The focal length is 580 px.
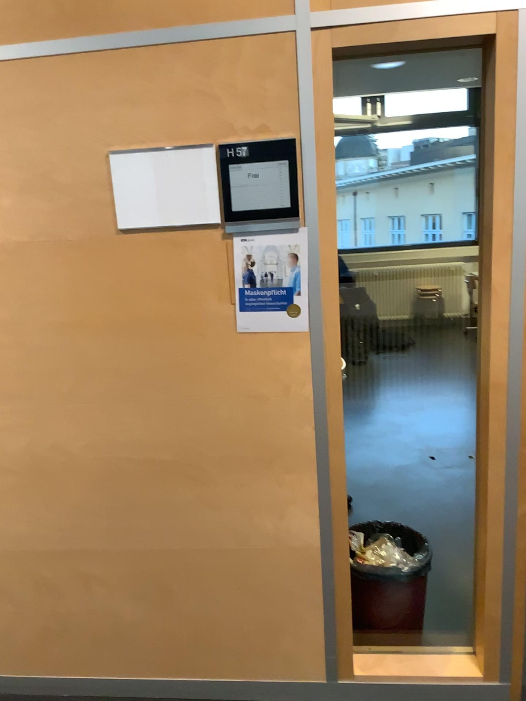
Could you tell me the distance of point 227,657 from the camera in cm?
196

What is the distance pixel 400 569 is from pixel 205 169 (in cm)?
152

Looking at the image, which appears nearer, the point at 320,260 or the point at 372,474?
the point at 320,260

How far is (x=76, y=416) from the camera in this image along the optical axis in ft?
5.94

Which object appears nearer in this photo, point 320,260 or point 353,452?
point 320,260

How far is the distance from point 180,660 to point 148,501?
1.94ft

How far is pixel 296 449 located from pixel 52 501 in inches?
32.0

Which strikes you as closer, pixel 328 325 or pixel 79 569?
pixel 328 325

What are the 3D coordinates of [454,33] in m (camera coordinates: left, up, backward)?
(-0.49, 0.79, -1.49)

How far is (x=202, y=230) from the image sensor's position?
1.65 m

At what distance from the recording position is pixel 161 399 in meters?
1.78

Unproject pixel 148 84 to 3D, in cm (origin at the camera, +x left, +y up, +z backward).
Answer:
(31, 70, -158)

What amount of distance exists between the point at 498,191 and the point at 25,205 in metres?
1.32

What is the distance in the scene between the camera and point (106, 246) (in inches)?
66.3

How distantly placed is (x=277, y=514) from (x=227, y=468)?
0.71ft

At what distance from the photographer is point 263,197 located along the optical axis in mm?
1604

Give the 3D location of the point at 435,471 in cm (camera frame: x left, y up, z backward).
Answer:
(-106, -78, -355)

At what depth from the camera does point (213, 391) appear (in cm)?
176

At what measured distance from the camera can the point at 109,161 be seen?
163cm

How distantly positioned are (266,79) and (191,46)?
0.70 feet

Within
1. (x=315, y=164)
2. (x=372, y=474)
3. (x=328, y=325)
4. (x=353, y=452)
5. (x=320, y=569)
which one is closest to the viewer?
(x=315, y=164)

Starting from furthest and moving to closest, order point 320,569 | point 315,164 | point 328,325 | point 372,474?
point 372,474
point 320,569
point 328,325
point 315,164

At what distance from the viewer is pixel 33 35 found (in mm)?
1580
